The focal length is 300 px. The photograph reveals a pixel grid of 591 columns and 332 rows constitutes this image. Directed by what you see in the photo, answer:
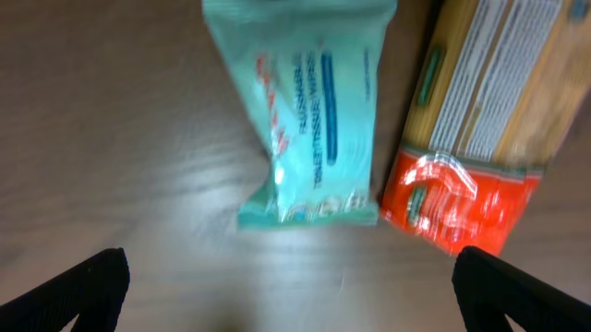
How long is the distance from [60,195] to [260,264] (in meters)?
0.142

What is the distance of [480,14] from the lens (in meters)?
0.134

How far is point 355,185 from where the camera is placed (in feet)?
0.506

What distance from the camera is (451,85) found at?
5.75 inches

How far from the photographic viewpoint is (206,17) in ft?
0.430

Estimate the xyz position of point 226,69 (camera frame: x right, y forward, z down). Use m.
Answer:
(-0.037, 0.167, -0.053)

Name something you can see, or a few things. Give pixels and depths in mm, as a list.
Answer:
- red-and-tan packet [476, 120]: 149 mm
- teal packet [309, 110]: 134 mm

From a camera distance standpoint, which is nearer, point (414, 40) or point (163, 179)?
point (414, 40)

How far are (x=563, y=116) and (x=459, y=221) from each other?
0.075m

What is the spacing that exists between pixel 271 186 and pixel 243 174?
0.047 metres

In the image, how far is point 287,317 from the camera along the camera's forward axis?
0.789ft

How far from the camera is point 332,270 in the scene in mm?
222

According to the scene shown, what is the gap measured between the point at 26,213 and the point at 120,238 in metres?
0.063

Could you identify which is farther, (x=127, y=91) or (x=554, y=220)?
(x=554, y=220)

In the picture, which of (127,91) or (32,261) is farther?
(32,261)

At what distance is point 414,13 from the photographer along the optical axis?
0.157 metres

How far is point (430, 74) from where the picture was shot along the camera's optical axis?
15.2 centimetres

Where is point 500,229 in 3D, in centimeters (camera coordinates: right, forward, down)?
(12.3, 17.6, 3.8)
